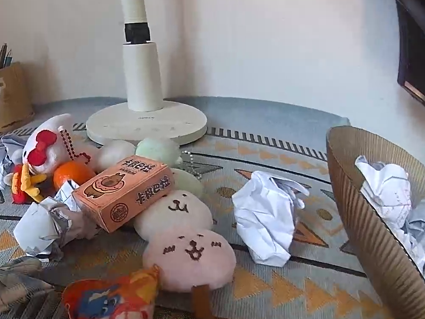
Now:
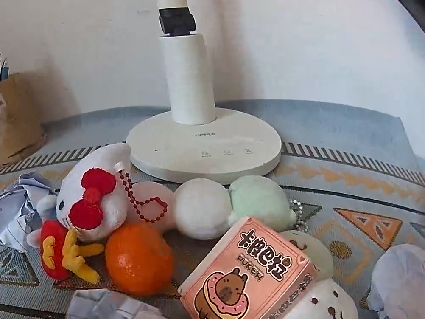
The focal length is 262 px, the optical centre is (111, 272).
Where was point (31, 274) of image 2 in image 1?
[0, 197]
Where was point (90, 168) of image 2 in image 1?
[42, 130]
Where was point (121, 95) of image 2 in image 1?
[97, 88]
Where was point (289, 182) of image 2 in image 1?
[204, 151]
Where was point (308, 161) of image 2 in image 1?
[231, 140]
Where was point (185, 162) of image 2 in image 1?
[121, 134]
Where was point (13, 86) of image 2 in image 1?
[13, 72]
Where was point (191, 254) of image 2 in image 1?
hidden
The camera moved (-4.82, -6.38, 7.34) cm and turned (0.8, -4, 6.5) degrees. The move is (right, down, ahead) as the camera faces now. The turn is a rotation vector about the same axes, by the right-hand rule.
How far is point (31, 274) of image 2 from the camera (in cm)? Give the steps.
Match in image 1: (0, 197)
Lens distortion: too large to triangulate
Depth ~ 18.6 cm
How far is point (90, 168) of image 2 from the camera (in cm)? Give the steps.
Match in image 1: (42, 130)
Lens distortion: too large to triangulate
Depth ~ 12.5 cm
